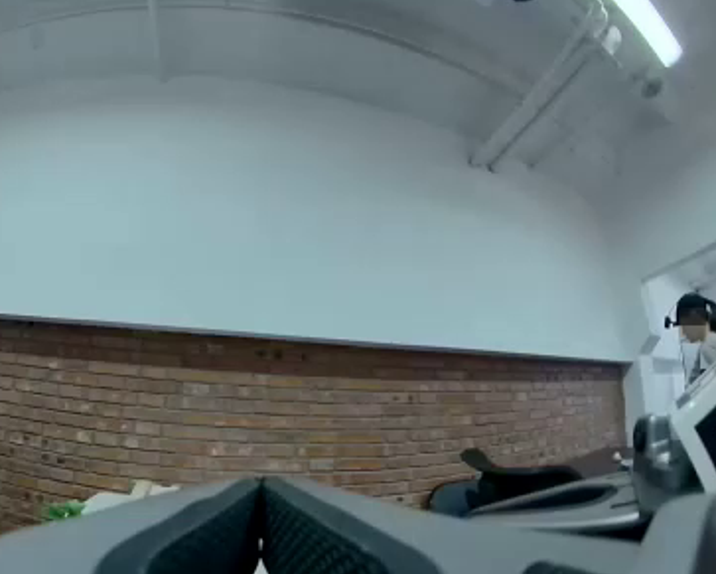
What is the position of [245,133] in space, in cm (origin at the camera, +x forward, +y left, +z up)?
(142.2, 53.1, 82.4)

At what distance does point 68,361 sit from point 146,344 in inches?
14.31

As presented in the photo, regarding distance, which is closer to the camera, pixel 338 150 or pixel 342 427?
pixel 342 427

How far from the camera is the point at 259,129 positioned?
4.804ft

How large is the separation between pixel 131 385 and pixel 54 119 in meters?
1.656

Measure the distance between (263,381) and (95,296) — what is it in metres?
0.768

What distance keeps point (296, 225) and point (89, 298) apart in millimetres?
928

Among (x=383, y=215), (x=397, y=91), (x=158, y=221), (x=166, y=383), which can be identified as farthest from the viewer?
(x=397, y=91)

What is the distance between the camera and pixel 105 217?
3.188 feet

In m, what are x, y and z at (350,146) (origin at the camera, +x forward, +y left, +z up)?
(1.653, 0.014, 0.777)

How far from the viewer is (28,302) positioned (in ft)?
2.292

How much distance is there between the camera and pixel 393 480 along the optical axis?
118.9 cm

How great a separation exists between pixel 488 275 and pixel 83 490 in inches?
86.09

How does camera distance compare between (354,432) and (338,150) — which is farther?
(338,150)

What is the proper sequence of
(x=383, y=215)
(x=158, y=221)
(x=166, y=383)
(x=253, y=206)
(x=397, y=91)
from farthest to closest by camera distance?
(x=397, y=91), (x=383, y=215), (x=253, y=206), (x=158, y=221), (x=166, y=383)

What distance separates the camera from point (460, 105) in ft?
6.135

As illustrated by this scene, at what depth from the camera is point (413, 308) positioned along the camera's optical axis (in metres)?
1.400

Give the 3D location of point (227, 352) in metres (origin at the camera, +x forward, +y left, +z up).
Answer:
(1.113, 0.523, -0.263)

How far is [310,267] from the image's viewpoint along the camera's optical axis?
49.70 inches

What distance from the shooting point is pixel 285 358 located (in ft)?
3.965

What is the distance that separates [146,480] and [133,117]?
182.5 centimetres

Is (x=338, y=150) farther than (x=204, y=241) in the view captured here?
Yes

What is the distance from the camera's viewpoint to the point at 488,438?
1.487 meters
